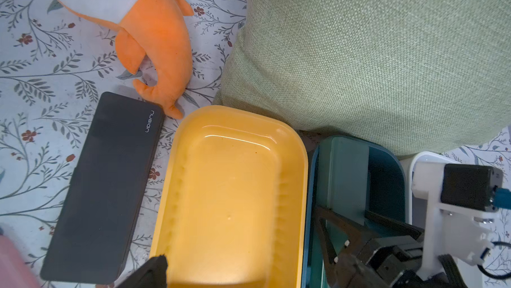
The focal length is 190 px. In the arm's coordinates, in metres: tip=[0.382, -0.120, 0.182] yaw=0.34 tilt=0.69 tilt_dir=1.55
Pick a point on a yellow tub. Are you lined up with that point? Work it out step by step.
Yellow tub: at (299, 197)
Going straight down, the gripper lands at: (222, 221)
Offset right in the picture ~ 0.088 m
Offset up in the picture ~ 0.030 m
Picture right, in the arm's axes = (cos(yaw), sin(yaw)) = (cos(0.34), sin(0.34)) = (0.943, 0.333)
Picture up, in the arm's axes = (-sin(yaw), cos(yaw)) = (-0.333, 0.943)
Move = offset right * picture right + offset up * picture up = 0.088 * (0.943, 0.333) + 0.030 * (-0.333, 0.943) = (0.073, 0.058) m
Goal = tip + move = (0.382, -0.120) + (0.073, 0.058) = (0.455, -0.062) m
Distance to move = sqrt(0.073**2 + 0.058**2) = 0.093 m
Lined up (within 0.02 m)? 0.093 >= 0.02, so no
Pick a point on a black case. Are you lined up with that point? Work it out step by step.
Black case: at (102, 191)
Going straight down, the gripper lands at: (222, 221)
Offset right in the picture ~ -0.138 m
Offset up in the picture ~ 0.039 m
Picture right, in the arm's axes = (cos(yaw), sin(yaw)) = (cos(0.34), sin(0.34)) = (0.943, 0.333)
Picture up, in the arm's axes = (-sin(yaw), cos(yaw)) = (-0.333, 0.943)
Move = offset right * picture right + offset up * picture up = -0.138 * (0.943, 0.333) + 0.039 * (-0.333, 0.943) = (-0.143, -0.009) m
Goal = tip + move = (0.382, -0.120) + (-0.143, -0.009) = (0.239, -0.129) m
Distance to move = sqrt((-0.143)**2 + (-0.009)**2) = 0.143 m
Lined up (within 0.02 m)? 0.143 >= 0.02, so no
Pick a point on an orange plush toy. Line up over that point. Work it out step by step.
Orange plush toy: at (158, 44)
Going straight down, the gripper lands at: (222, 221)
Offset right in the picture ~ -0.083 m
Offset up in the picture ~ 0.196 m
Picture right, in the arm's axes = (cos(yaw), sin(yaw)) = (cos(0.34), sin(0.34)) = (0.943, 0.333)
Picture up, in the arm's axes = (-sin(yaw), cos(yaw)) = (-0.333, 0.943)
Move = offset right * picture right + offset up * picture up = -0.083 * (0.943, 0.333) + 0.196 * (-0.333, 0.943) = (-0.144, 0.157) m
Goal = tip + move = (0.382, -0.120) + (-0.144, 0.157) = (0.238, 0.037) m
Distance to move = sqrt((-0.144)**2 + 0.157**2) = 0.213 m
Lined up already (within 0.02 m)? 0.213 >= 0.02, so no
